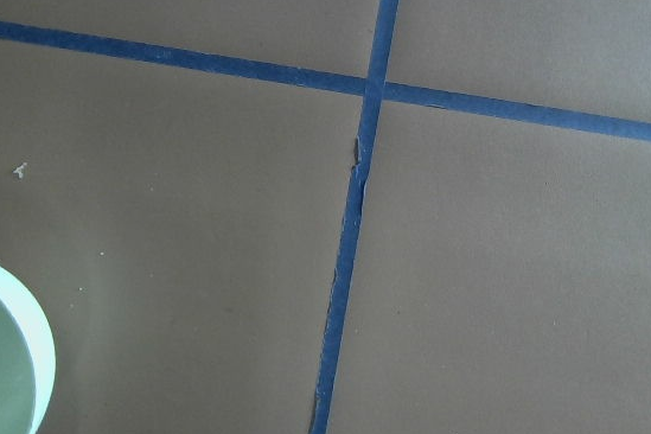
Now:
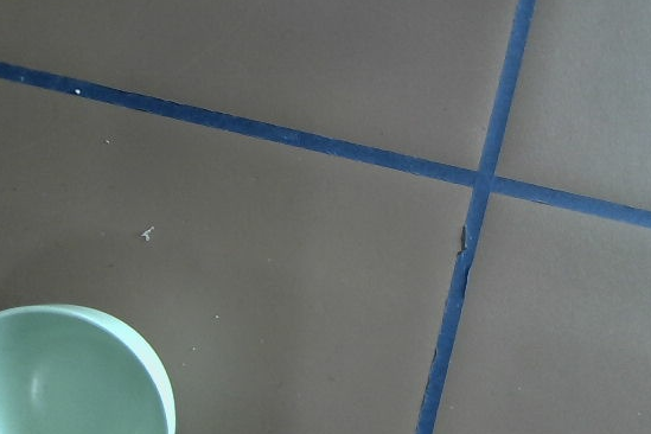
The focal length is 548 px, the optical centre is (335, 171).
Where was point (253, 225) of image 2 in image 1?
[131, 153]
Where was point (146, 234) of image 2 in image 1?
[19, 170]
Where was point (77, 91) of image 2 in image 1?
out of view
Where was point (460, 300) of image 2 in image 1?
[358, 217]
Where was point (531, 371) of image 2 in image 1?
[438, 287]
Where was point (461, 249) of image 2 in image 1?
[355, 163]
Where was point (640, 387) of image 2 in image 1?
[554, 295]
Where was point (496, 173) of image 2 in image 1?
[386, 79]
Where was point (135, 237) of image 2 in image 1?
[8, 175]
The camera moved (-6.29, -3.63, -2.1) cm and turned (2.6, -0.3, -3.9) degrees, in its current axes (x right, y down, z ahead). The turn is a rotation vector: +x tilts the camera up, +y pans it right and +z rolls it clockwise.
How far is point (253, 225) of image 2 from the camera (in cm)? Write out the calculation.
In image 1: (131, 153)
Lens distortion: small
Without the rotation = (131, 153) rotated by (-2.6, 0.3, 3.9) degrees = (135, 164)
Shift in x = 135 − 253 = -118 px
Pixels from centre = 135 − 335 = -200 px
Depth = (focal length × move right − pixels from centre × move ahead) / shift = (548 × (-6.29) − (-200) × (-2.1)) / (-118) = (-3446.92 − 420) / (-118) = -3866.92 / (-118) = 32.8 cm
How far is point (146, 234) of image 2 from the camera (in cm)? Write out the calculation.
In image 1: (19, 170)
Lens distortion: small
Without the rotation = (19, 170) rotated by (-2.6, 0.3, 3.9) degrees = (23, 173)
Shift in x = 23 − 146 = -123 px
Pixels from centre = 23 − 335 = -312 px
Depth = (focal length × move right − pixels from centre × move ahead) / shift = (548 × (-6.29) − (-312) × (-2.1)) / (-123) = (-3446.92 − 655.2) / (-123) = -4102.12 / (-123) = 33.4 cm
